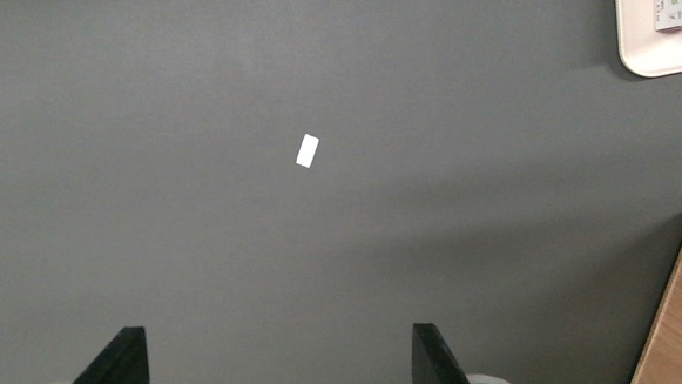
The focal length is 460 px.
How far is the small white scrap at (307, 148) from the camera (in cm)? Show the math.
True size: about 3.7 cm
Endpoints: (302, 165), (312, 136)
Size in the image = sqrt((312 - 302)^2 + (165 - 136)^2) = 31 px
Depth = focal length * true size / size in the image = 460 * 3.7 / 31 = 54.9 cm
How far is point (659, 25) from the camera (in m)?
0.48
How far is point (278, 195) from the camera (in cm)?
56.4
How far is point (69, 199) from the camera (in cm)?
59.5
